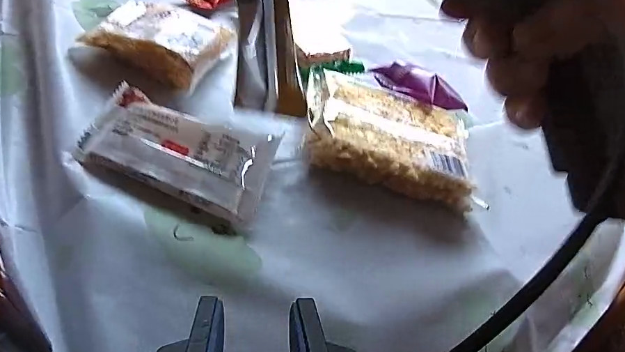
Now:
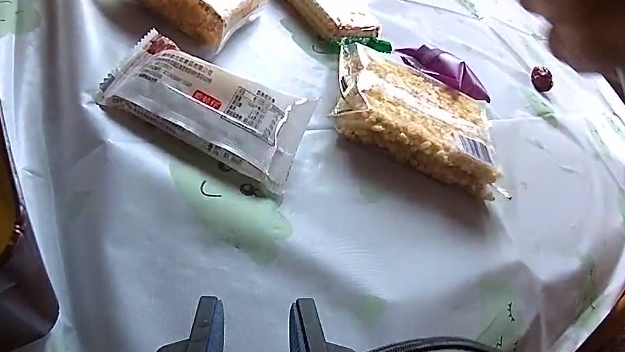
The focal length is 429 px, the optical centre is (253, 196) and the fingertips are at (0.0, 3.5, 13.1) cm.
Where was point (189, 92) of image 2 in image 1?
[158, 143]
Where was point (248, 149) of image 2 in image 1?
[216, 192]
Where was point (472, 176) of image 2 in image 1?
[446, 191]
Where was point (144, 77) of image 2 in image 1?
[116, 132]
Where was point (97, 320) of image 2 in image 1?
out of view
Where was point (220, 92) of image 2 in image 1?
[187, 139]
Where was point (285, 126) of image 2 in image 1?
[252, 165]
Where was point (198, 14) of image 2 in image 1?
[167, 61]
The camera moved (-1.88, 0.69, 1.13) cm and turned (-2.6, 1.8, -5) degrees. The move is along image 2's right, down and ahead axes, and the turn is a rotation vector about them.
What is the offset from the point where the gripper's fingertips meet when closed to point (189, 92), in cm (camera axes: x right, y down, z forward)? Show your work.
In image 1: (158, 143)
Lens distortion: small
Without the rotation = (158, 143) rotated by (2.6, -1.8, 5) degrees = (149, 114)
Shift in x = 149 - 189 = -40 px
Pixels from centre = 149 - 253 = -104 px
Depth = (focal length * move right - pixels from centre * move ahead) / shift = (429 * (-1.88) - (-104) * 1.13) / (-40) = (-806.52 - (-117.52)) / (-40) = -689 / (-40) = 17.2 cm
Right of the camera: about -2.7 cm
Down from the camera: about -4.3 cm
From the fingertips = (right, down, depth) - fingertips = (-2.7, -4.3, 17.2) - (0.0, 3.5, 13.1) = (-2.7, -7.8, 4.1) cm
If I closed now, would that point be between the fingertips? no
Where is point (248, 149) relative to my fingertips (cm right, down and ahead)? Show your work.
In image 1: (216, 192)
Lens distortion: small
Without the rotation = (216, 192) rotated by (2.6, -1.8, 5) degrees = (204, 169)
Shift in x = 204 - 248 = -44 px
Pixels from centre = 204 - 253 = -49 px
Depth = (focal length * move right - pixels from centre * move ahead) / shift = (429 * (-1.88) - (-49) * 1.13) / (-44) = (-806.52 - (-55.37)) / (-44) = -751.15 / (-44) = 17.1 cm
Right of the camera = (x - centre x) * depth / focal length = (248 - 253) * 17.1 / 429 = -0.2 cm
Down from the camera = (y - centre y) * depth / focal length = (149 - 196) * 17.1 / 429 = -1.9 cm
From the fingertips = (right, down, depth) - fingertips = (-0.2, -1.9, 17.1) - (0.0, 3.5, 13.1) = (-0.2, -5.4, 4.0) cm
If I closed now, would that point be between the fingertips? no
